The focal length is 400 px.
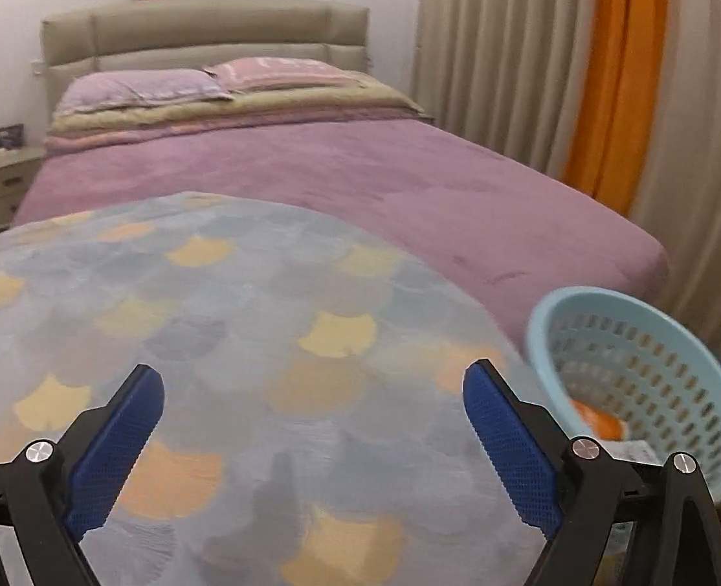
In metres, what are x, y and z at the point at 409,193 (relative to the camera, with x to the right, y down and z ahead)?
(0.128, -0.252, 0.999)

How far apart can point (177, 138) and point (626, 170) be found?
1.949 metres

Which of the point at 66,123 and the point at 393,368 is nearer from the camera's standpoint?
the point at 393,368

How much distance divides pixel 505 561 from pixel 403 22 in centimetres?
296.7

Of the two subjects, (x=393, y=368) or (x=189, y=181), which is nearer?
(x=393, y=368)

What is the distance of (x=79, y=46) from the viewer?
1.314 meters

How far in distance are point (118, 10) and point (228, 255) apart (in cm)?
201.3

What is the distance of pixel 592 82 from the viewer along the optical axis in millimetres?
1489

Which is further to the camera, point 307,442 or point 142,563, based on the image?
point 307,442

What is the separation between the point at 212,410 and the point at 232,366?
0.117 feet

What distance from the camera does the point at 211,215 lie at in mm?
381

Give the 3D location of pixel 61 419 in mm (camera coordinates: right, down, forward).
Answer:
(-174, 80, 179)

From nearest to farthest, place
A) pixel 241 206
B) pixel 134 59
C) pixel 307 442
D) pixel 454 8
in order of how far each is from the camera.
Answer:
pixel 307 442 < pixel 241 206 < pixel 134 59 < pixel 454 8

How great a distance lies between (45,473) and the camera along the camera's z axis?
0.173ft

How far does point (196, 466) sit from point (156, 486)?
0.024 metres

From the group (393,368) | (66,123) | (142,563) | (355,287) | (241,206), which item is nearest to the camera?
(142,563)

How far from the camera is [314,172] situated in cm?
107.4

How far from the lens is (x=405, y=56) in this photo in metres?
2.474

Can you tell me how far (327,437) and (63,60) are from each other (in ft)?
7.111

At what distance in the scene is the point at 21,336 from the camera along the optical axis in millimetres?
216

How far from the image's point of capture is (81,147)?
1.115 m

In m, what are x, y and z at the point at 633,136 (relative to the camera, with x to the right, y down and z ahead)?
(1.274, -0.665, 1.400)

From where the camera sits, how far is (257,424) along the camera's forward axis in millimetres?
211
